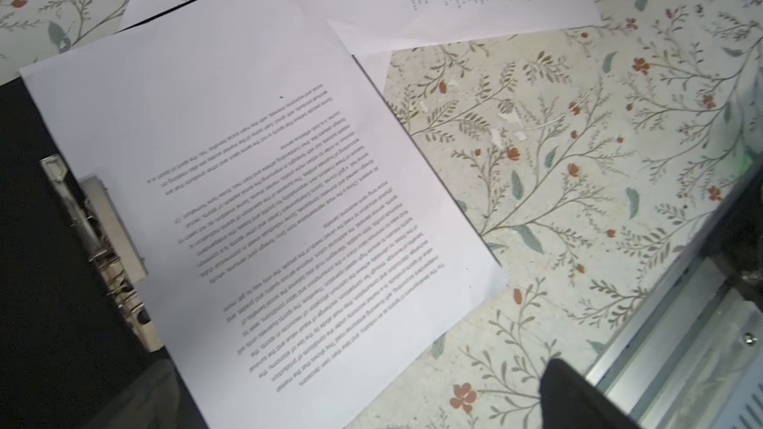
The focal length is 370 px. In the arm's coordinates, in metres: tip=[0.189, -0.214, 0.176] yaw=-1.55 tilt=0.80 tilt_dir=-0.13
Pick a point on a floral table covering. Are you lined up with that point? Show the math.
Floral table covering: at (588, 134)
Spot straight below the gripper: (316, 333)
Error right in the picture: about 0.241 m
Error up in the picture: about 0.151 m
Picture right, in the arm's axes = (cos(yaw), sin(yaw)) = (cos(-1.55), sin(-1.55)) = (0.021, -1.000)
Picture up, in the arm's axes = (-sin(yaw), cos(yaw)) = (1.000, 0.021)
Move = error right * picture right + error up * picture up = 0.241 * (0.021, -1.000) + 0.151 * (1.000, 0.021) = (0.156, -0.238) m
Target = tip + move = (0.189, -0.214) + (0.156, -0.238) = (0.345, -0.452) m
Distance to move = sqrt(0.156^2 + (-0.238)^2) = 0.285 m
Lined up (within 0.02 m)? 0.285 >= 0.02, so no
